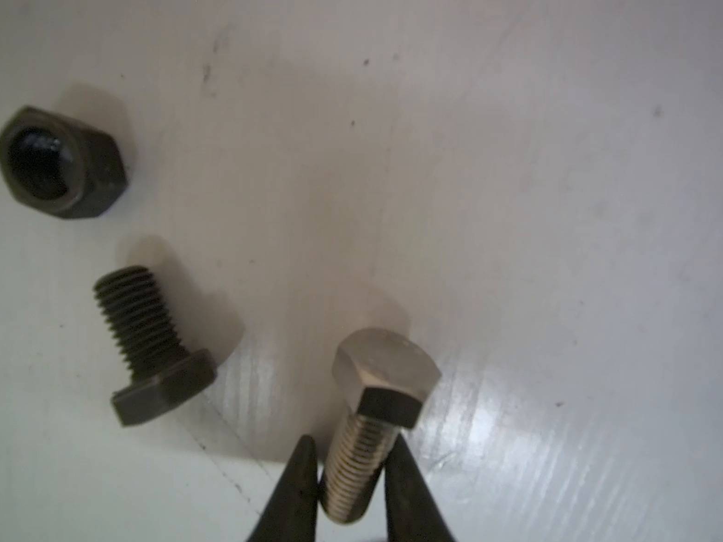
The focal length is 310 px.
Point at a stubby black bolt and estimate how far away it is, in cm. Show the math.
Location: (173, 372)
Endpoints: (109, 273), (174, 407)
Span in pixels = sqrt((174 - 109)^2 + (407 - 273)^2) = 149 px
Physical span ≈ 3.4 cm
Depth = focal length * physical span / span in pixels = 310 * 3.4 / 149 = 7.1 cm
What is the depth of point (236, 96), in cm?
7.5
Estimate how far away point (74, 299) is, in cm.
8.7
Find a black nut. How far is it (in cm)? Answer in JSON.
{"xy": [62, 170], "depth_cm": 7.9}
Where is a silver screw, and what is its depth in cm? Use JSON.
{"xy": [386, 374], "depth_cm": 7.0}
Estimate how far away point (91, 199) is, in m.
0.074
